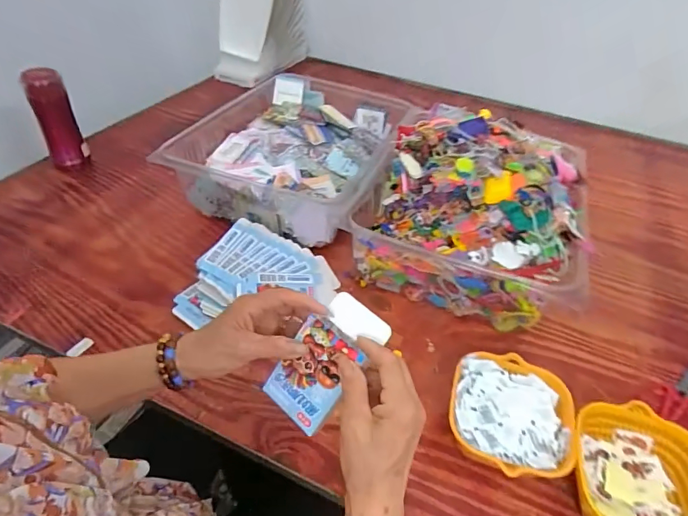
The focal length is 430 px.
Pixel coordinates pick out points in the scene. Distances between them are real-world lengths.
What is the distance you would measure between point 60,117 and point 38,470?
77.0cm

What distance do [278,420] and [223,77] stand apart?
3.728ft

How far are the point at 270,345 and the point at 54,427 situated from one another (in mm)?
170

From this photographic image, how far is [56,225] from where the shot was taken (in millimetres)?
774

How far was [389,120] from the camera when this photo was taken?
0.986 meters

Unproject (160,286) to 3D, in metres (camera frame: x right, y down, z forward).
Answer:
(-0.289, 0.045, 0.682)

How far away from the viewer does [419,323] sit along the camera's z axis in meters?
0.670

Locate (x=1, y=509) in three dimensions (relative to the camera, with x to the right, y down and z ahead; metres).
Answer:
(-0.178, 0.131, 0.226)

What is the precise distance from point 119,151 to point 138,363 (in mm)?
720

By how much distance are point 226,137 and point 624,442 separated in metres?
0.833

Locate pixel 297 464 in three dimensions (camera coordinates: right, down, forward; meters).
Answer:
(-0.053, 0.239, 0.501)

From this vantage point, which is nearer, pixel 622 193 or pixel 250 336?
pixel 250 336

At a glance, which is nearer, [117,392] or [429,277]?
[117,392]

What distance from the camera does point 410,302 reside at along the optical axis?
27.69 inches

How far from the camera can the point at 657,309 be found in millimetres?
737

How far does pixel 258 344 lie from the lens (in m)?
0.397

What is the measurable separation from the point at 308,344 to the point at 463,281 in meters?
0.307

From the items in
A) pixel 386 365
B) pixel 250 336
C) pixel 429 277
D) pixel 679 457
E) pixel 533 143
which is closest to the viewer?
pixel 386 365

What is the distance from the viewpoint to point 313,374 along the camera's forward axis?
398 millimetres

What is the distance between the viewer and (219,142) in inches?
34.89

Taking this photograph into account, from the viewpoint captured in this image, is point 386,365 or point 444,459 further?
point 444,459

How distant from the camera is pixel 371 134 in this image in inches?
39.77

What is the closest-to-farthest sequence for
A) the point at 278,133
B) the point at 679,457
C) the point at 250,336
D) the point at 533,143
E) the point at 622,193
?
the point at 250,336 → the point at 679,457 → the point at 533,143 → the point at 278,133 → the point at 622,193
